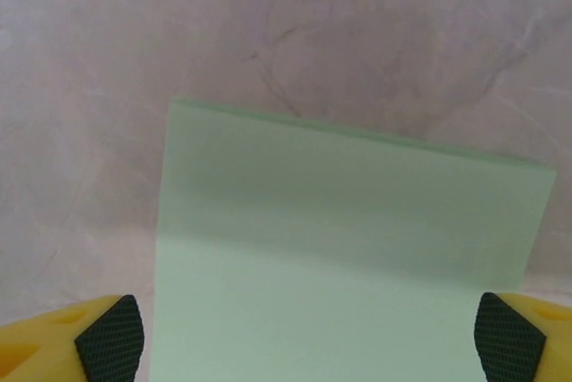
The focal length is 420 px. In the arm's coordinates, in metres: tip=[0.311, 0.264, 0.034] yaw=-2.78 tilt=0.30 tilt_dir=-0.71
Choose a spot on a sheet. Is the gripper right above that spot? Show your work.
Sheet: pixel (339, 273)
Going straight down, the gripper lands at: (319, 271)
Offset right in the image ≈ 0.005 m
Offset up in the image ≈ -0.001 m
Image right, in the arm's axes = (cos(yaw), sin(yaw)) = (cos(-2.78), sin(-2.78)) = (-0.935, -0.354)
Image up, in the arm's axes = (-sin(yaw), cos(yaw)) = (0.354, -0.935)
Move = offset right × image right + offset up × image up = 0.005 × (-0.935, -0.354) + (-0.001) × (0.354, -0.935) = (-0.005, -0.001) m
Target = tip + move = (0.311, 0.264) + (-0.005, -0.001) = (0.306, 0.263) m
Distance to move = √((-0.005)² + (-0.001)²) = 0.005 m
Lined up (within 0.02 m)? 0.005 < 0.02, so yes
